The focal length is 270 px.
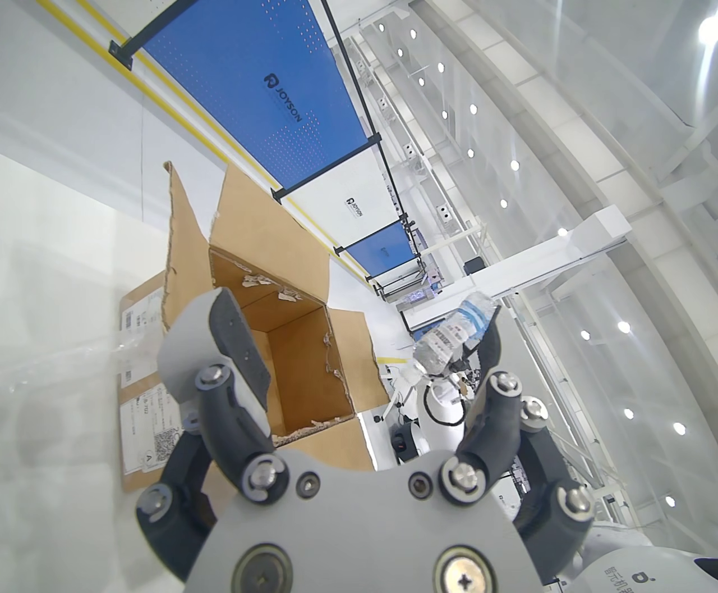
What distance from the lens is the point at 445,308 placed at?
22.079 ft

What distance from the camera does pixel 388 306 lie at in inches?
238.65

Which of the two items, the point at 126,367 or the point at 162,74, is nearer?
the point at 126,367

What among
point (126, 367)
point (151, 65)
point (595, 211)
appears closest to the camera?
point (126, 367)

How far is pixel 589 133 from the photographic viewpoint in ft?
18.836

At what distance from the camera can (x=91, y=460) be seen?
25.3cm

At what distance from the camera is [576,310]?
23.311 feet

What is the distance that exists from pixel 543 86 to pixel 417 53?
4.123m

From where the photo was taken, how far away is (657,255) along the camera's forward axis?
195.54 inches

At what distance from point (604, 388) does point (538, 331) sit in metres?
2.103

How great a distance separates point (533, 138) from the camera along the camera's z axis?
663.7cm

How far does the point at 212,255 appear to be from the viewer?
1.111 feet

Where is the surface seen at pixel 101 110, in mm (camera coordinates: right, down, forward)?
(-1216, -854, 1121)

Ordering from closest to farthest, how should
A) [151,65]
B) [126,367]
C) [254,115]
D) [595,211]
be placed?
[126,367], [151,65], [254,115], [595,211]

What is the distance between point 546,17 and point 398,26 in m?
4.469

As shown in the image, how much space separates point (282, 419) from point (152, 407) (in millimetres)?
289

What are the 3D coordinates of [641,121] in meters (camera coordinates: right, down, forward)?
(5.539, -3.529, 4.768)

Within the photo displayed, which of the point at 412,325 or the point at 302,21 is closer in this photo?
the point at 302,21

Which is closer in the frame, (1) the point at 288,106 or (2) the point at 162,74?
(2) the point at 162,74

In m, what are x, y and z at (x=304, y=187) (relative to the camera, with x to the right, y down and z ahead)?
(-0.606, -1.092, 2.669)

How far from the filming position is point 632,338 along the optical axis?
577.7 cm

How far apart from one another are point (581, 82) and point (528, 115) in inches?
50.13

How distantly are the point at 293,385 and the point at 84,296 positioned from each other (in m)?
0.353
